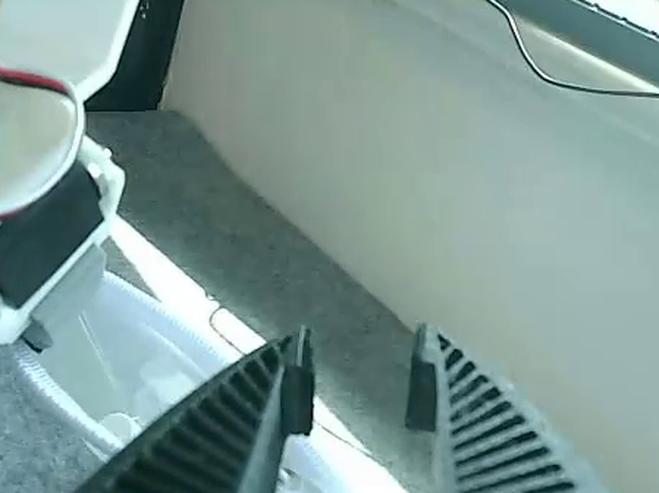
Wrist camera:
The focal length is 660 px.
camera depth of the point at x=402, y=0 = 49.9 centimetres
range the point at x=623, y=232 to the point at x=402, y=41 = 22.6 centimetres
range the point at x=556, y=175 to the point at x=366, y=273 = 20.8 centimetres
